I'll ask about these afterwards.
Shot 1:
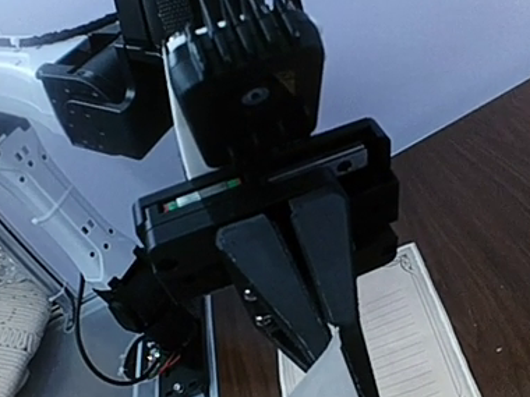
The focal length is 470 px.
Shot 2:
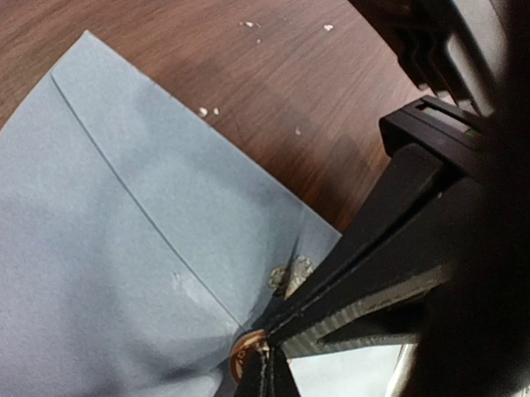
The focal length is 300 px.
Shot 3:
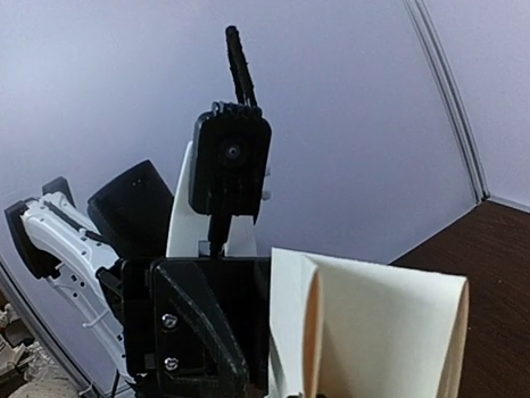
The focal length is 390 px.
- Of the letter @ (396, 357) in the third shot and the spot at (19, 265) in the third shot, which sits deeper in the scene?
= spot at (19, 265) in the third shot
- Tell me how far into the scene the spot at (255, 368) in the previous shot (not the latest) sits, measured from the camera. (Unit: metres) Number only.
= 0.077
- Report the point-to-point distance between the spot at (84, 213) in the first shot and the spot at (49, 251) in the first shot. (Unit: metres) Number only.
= 0.334
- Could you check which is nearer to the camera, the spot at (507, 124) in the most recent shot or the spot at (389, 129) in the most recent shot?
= spot at (507, 124) in the most recent shot
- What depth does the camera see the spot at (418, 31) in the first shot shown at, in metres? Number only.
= 0.650
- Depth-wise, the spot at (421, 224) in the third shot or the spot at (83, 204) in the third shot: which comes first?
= spot at (83, 204) in the third shot
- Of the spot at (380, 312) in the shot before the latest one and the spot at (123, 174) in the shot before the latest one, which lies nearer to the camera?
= spot at (123, 174) in the shot before the latest one
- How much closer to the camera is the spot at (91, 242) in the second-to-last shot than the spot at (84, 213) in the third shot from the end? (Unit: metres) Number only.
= 0.409
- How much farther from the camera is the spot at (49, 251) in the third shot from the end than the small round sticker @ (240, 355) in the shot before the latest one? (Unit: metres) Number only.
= 0.662
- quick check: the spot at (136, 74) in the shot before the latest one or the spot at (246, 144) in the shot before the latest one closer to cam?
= spot at (136, 74) in the shot before the latest one
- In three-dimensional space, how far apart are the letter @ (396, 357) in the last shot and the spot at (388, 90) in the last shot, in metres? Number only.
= 0.761
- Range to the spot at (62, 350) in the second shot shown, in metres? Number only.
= 0.060
